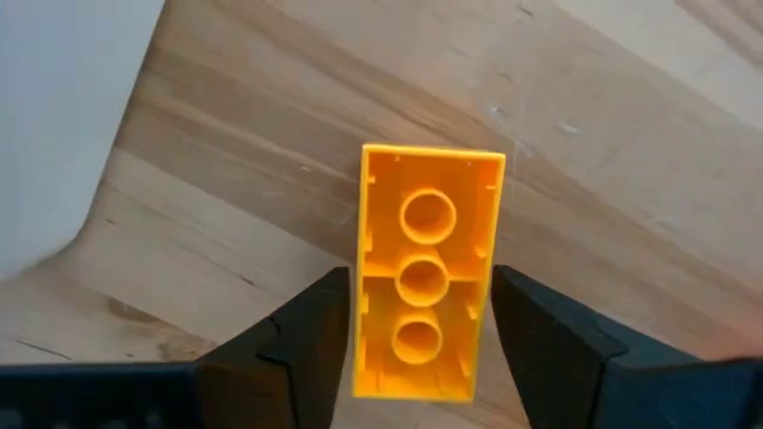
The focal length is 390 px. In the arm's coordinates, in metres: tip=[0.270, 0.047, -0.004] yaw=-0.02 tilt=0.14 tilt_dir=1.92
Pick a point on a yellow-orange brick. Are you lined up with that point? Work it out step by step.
Yellow-orange brick: at (426, 257)
Where the gripper would land: (423, 281)
Error right in the picture ≈ -0.001 m
Error up in the picture ≈ 0.013 m
Picture right, in the arm's axes = (cos(yaw), sin(yaw)) = (cos(-0.02), sin(-0.02)) = (1.000, -0.020)
Picture up, in the arm's axes = (-sin(yaw), cos(yaw)) = (0.020, 1.000)
Move = error right × picture right + error up × picture up = -0.001 × (1.000, -0.020) + 0.013 × (0.020, 1.000) = (-0.001, 0.013) m
Target = tip + move = (0.270, 0.047) + (-0.001, 0.013) = (0.269, 0.060) m
Distance to move = √((-0.001)² + 0.013²) = 0.013 m
Lined up (within 0.02 m)? 0.013 < 0.02, so yes
